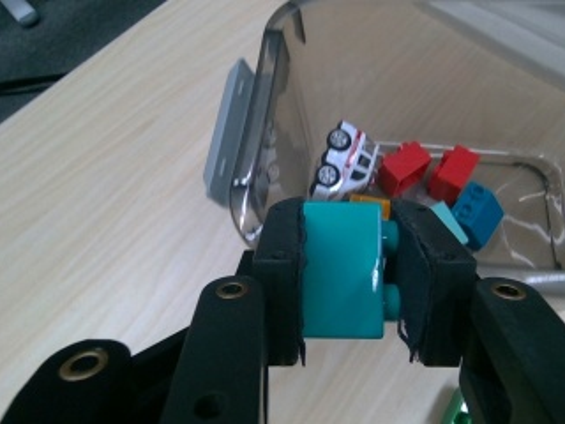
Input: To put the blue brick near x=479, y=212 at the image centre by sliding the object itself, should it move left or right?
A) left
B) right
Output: A
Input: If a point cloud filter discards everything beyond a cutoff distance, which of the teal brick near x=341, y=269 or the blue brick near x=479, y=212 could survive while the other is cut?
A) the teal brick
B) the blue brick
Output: A
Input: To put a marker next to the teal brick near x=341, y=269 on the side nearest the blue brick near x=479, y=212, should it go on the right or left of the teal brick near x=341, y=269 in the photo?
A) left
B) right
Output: B
